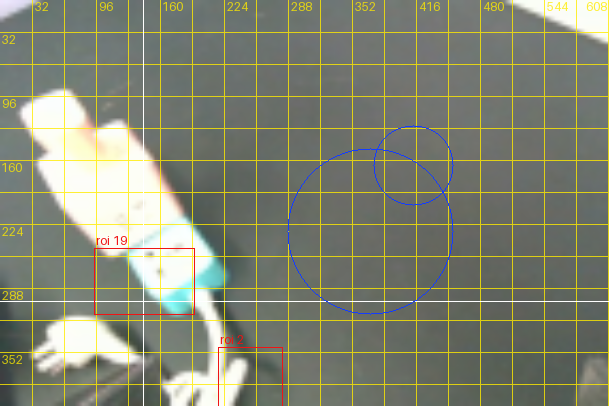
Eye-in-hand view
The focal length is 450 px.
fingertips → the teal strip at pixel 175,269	245 millimetres
